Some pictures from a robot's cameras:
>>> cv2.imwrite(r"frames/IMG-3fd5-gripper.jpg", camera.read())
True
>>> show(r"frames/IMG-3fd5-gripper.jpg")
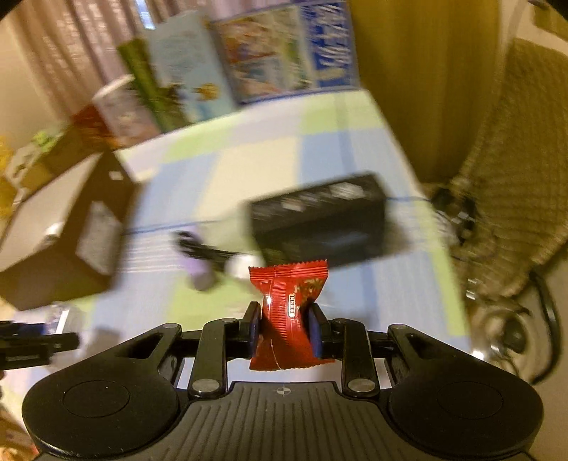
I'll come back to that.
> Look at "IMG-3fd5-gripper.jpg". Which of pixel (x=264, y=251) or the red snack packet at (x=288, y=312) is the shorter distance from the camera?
The red snack packet at (x=288, y=312)
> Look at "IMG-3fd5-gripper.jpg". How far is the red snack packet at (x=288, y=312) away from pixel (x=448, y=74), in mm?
775 mm
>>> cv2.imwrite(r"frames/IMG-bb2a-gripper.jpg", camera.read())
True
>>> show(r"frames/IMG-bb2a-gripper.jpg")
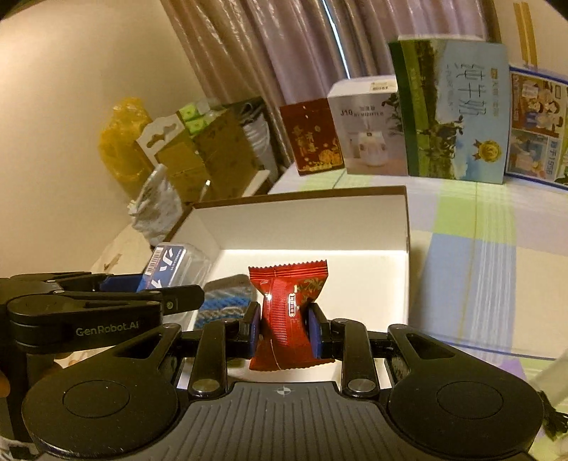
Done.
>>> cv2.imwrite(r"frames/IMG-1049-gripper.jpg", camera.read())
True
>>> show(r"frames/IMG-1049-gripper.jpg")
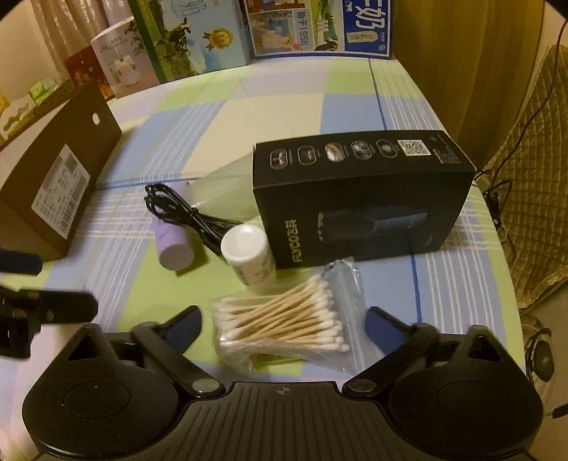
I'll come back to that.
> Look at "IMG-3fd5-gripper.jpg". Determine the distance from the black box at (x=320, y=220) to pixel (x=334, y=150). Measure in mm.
215 mm
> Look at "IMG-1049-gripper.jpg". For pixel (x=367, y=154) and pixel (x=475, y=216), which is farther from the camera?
Pixel (x=475, y=216)
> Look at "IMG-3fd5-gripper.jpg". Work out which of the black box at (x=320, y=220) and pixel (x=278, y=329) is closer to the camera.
Pixel (x=278, y=329)
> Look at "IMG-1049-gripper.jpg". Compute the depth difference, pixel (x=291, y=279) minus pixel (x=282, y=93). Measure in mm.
-156 mm
